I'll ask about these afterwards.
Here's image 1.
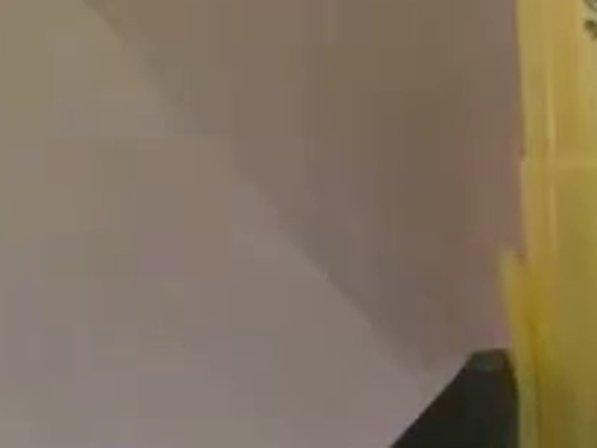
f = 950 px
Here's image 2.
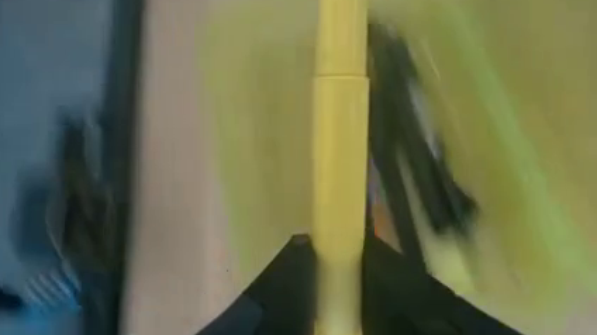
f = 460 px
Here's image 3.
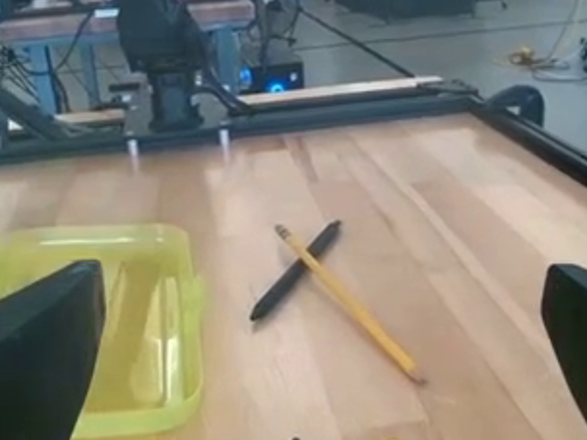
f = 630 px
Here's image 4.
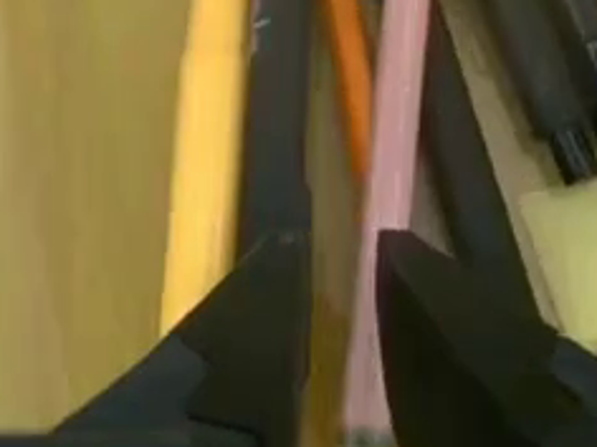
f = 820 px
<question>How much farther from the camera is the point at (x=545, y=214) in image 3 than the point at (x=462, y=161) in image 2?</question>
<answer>29 centimetres</answer>
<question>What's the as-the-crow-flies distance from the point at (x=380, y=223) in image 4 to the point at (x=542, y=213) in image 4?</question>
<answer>3 centimetres</answer>
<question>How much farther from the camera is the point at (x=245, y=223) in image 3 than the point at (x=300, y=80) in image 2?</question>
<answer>27 centimetres</answer>
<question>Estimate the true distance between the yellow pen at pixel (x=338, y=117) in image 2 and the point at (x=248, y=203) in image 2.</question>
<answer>18 centimetres</answer>
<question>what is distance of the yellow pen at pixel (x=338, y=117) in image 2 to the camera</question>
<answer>9 centimetres</answer>
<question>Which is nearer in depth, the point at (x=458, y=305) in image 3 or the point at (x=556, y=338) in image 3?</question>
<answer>The point at (x=556, y=338) in image 3</answer>
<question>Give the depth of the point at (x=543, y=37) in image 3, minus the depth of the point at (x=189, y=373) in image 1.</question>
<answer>407 centimetres</answer>
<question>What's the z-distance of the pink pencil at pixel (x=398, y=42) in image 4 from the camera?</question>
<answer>12 centimetres</answer>
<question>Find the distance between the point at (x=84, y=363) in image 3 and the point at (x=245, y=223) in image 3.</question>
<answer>45 centimetres</answer>
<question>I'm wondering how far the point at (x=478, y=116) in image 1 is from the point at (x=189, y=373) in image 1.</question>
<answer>5 centimetres</answer>
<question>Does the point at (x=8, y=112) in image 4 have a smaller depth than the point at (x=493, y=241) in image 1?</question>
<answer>No</answer>
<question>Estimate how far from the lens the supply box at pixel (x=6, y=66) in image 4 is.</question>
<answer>15 centimetres</answer>
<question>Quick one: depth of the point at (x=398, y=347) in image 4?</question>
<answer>10 centimetres</answer>
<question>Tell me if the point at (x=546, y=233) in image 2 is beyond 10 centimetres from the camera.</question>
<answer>Yes</answer>
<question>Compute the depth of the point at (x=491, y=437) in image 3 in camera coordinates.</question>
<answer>32 centimetres</answer>
